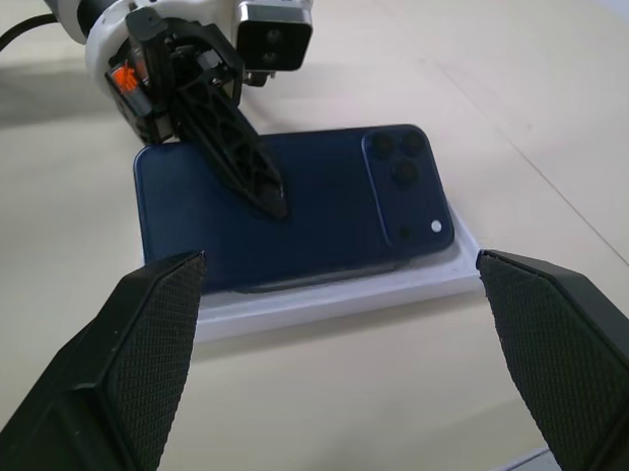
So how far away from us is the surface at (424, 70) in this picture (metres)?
0.388 metres.
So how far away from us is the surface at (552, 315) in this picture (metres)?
0.072 metres.
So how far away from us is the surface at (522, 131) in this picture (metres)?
0.342 metres.
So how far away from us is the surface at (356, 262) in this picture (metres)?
0.204 metres.
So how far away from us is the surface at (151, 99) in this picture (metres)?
0.185 metres.
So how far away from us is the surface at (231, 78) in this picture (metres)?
0.199 metres.
